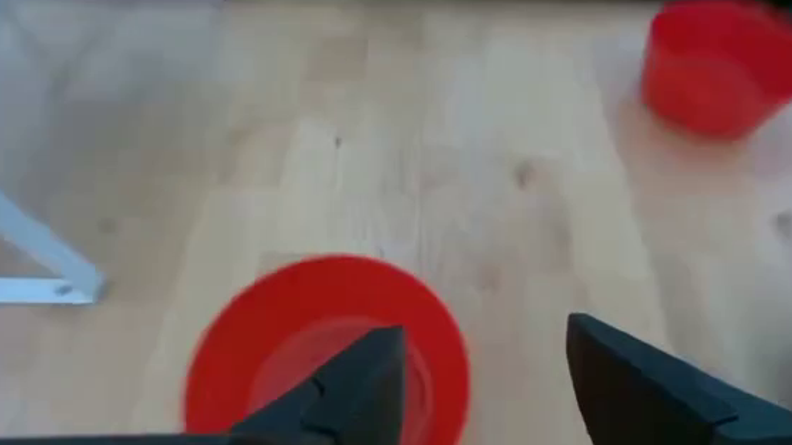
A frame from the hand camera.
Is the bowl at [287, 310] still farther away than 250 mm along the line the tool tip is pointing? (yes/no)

no

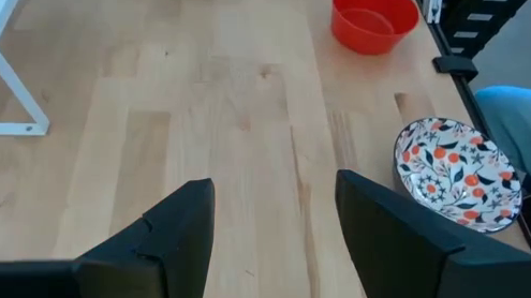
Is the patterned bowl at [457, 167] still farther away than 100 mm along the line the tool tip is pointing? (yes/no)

yes

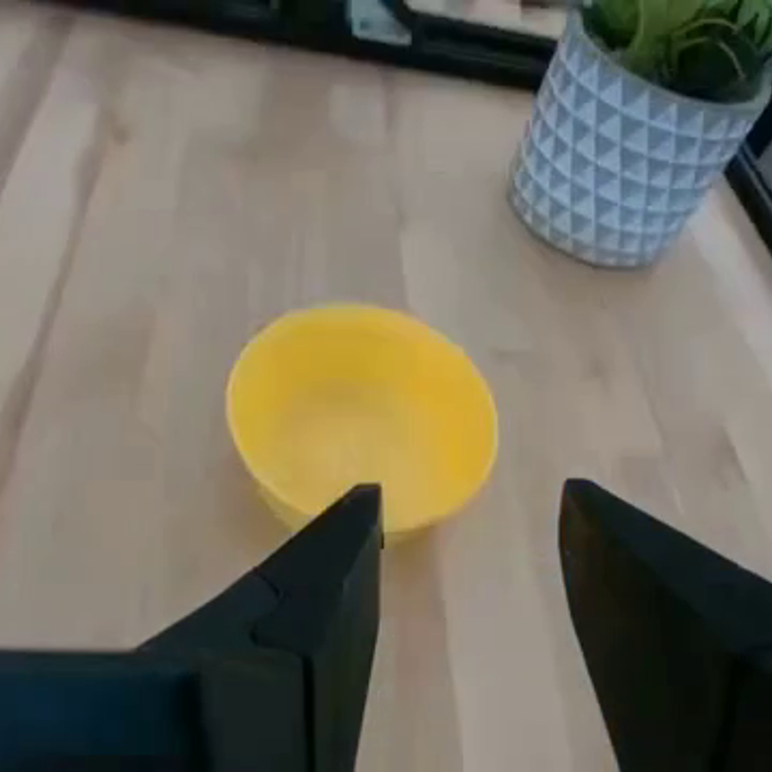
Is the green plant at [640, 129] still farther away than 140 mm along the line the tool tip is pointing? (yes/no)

yes

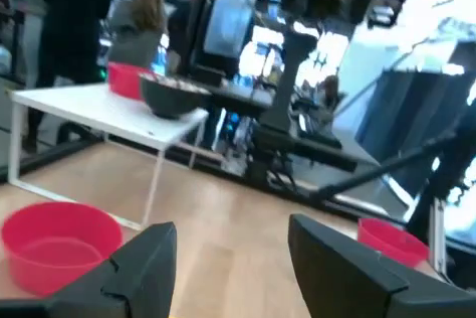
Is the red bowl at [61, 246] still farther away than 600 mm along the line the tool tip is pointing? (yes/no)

no

